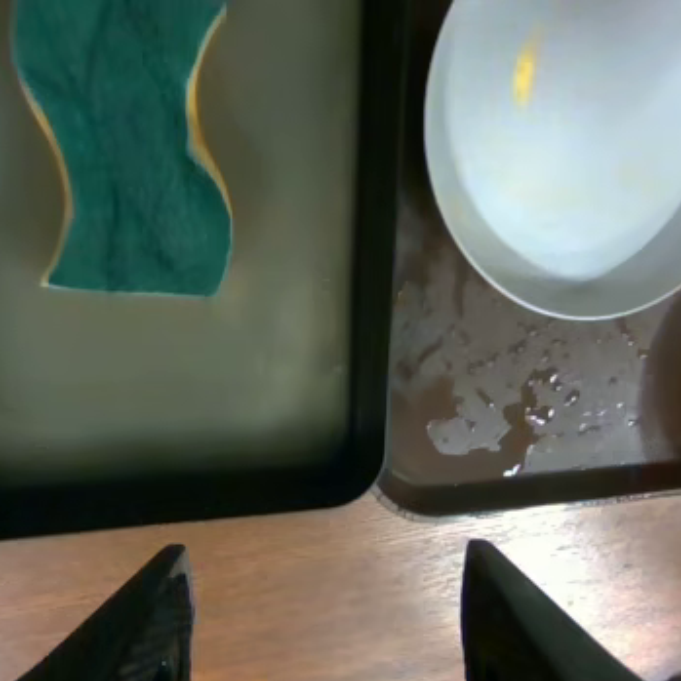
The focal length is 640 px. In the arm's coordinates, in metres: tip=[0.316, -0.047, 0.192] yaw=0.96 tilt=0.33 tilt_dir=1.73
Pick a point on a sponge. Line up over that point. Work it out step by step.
Sponge: pixel (106, 51)
Where the gripper would land: (221, 328)
Error right in the picture ≈ -0.040 m
Error up in the picture ≈ 0.106 m
Picture right, in the arm's axes = (cos(yaw), sin(yaw)) = (cos(0.96), sin(0.96)) = (0.574, 0.819)
Picture up, in the arm's axes = (-sin(yaw), cos(yaw)) = (-0.819, 0.574)
Move = error right × picture right + error up × picture up = -0.040 × (0.574, 0.819) + 0.106 × (-0.819, 0.574) = (-0.110, 0.028) m
Target = tip + move = (0.316, -0.047) + (-0.110, 0.028) = (0.206, -0.019) m
Length of the move = √((-0.110)² + 0.028²) = 0.114 m
Lined up to begin with (within 0.02 m)? 0.114 ≥ 0.02, so no
